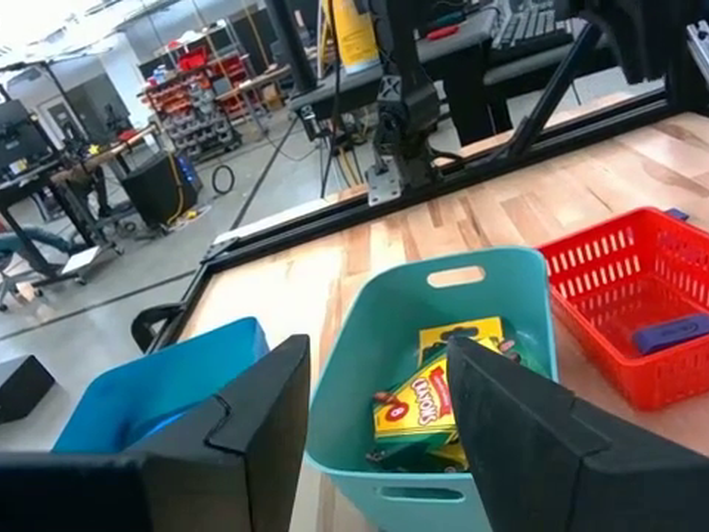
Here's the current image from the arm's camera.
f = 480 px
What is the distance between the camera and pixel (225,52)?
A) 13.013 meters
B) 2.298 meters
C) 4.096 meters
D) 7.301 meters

C

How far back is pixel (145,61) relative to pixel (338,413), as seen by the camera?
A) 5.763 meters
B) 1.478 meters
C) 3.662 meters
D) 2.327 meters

C

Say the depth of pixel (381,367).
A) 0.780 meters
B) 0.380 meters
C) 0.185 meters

B

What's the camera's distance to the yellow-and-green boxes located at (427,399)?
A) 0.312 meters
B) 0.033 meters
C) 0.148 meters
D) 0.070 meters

A

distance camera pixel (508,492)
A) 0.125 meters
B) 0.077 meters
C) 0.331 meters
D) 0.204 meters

B

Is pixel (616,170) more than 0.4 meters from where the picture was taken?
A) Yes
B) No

A

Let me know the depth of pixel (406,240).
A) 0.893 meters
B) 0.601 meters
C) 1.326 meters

B

